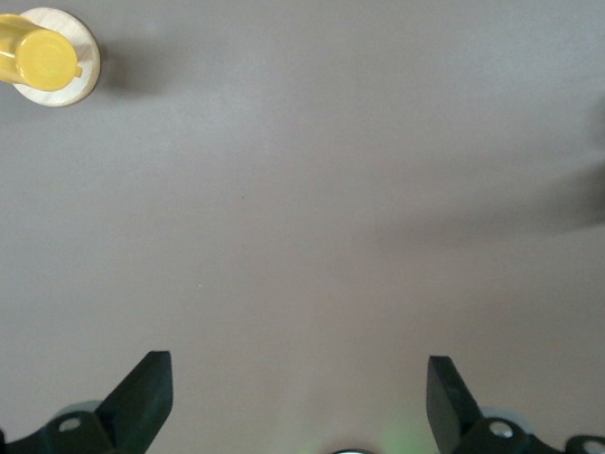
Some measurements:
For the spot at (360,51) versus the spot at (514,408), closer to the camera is the spot at (360,51).
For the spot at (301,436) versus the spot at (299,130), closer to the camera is the spot at (299,130).
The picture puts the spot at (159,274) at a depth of 27 in.
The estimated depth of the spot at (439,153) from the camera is 24 in.
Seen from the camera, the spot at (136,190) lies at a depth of 26 in.
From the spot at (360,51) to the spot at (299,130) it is 5 in.
